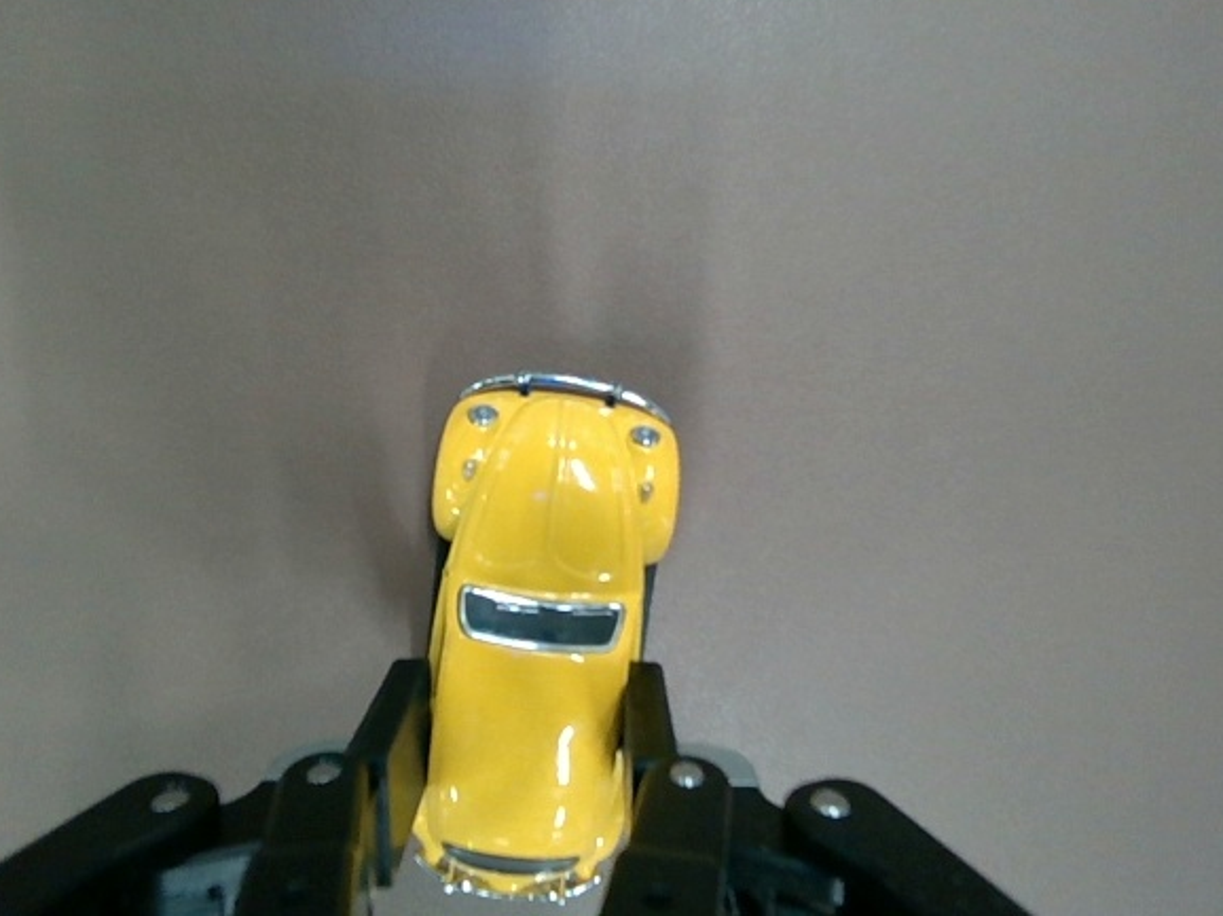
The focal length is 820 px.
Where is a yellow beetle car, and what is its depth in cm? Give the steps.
Pixel: (559, 466)
Edges: (431, 630), (641, 641)
Apparent span = √((641 − 431)² + (641 − 630)²) = 210 px
Real span ≈ 3.8 cm
Distance from the camera = focal length × real span / apparent span = 820 × 3.8 / 210 = 14.8 cm
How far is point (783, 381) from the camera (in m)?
0.173
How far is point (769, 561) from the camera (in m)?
0.179
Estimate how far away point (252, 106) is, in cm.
15.8
